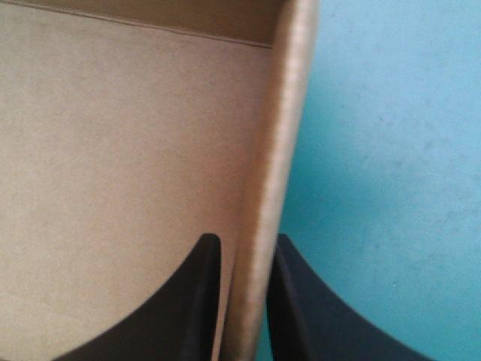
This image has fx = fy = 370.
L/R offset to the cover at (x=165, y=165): 3.2 centimeters to the left.
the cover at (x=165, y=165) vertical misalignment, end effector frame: 1.8 centimeters up.
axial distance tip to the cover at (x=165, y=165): 4.1 centimeters.
